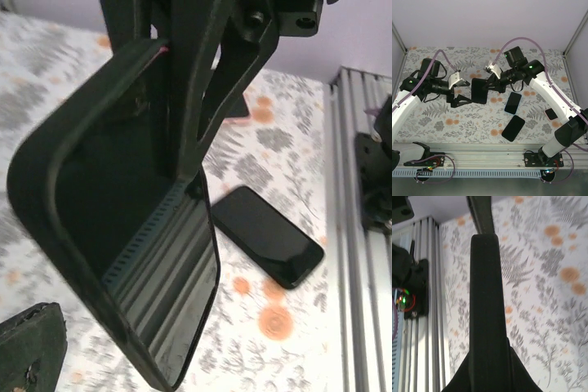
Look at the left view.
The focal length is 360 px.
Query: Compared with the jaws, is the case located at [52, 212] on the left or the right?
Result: Easy: left.
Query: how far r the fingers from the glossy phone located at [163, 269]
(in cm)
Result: 4.2 cm in a straight line.
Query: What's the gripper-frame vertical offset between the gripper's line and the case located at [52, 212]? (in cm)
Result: The case located at [52, 212] is 3.7 cm up.
